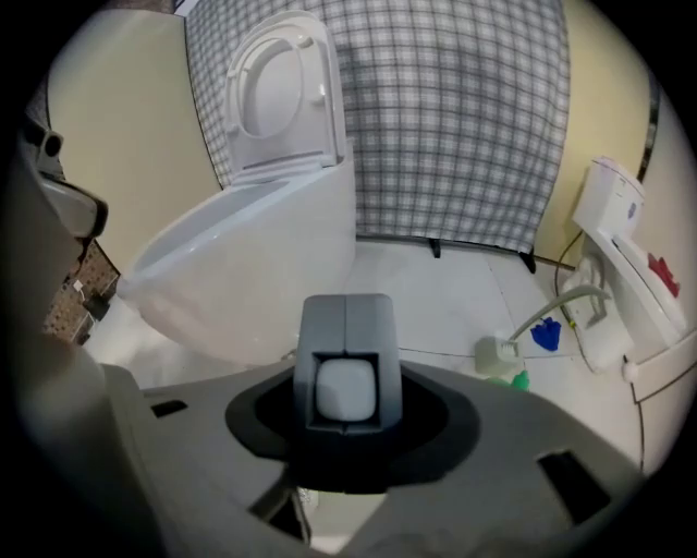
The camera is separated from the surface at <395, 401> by 6.1cm.
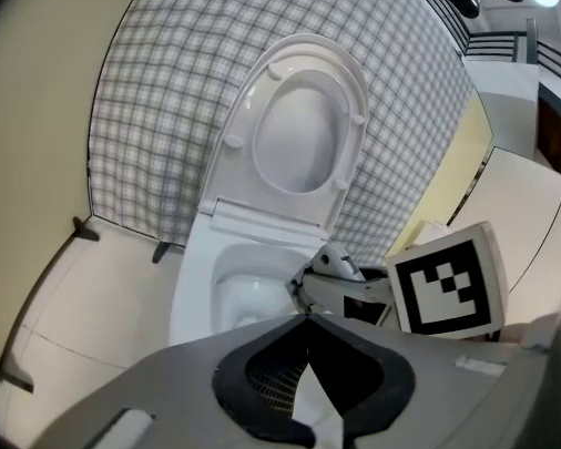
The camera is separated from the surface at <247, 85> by 29.9cm.
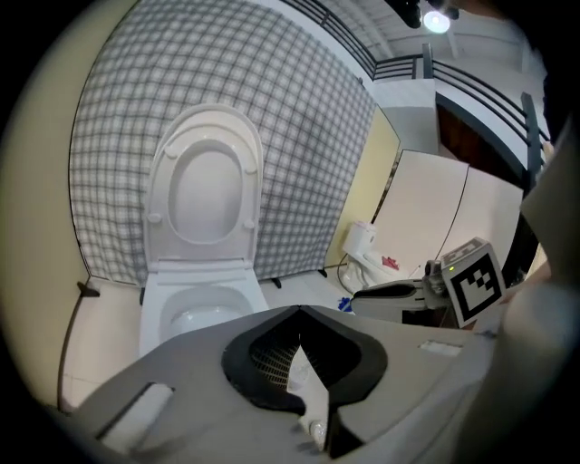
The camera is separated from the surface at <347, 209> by 120.5cm.
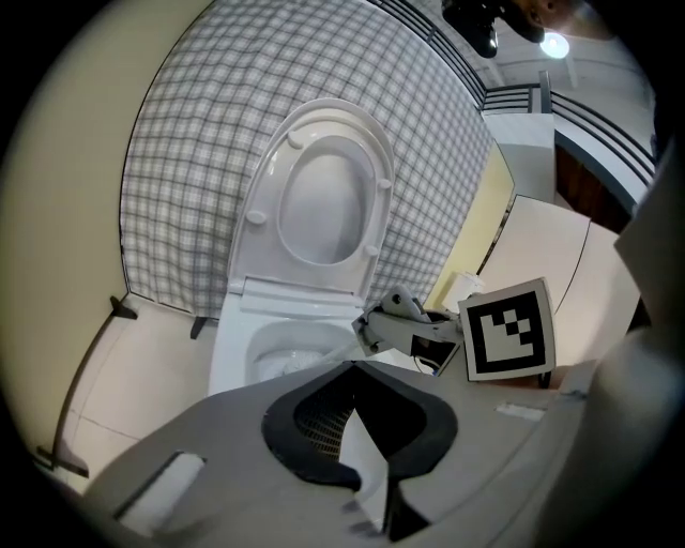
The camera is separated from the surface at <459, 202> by 87.2cm.
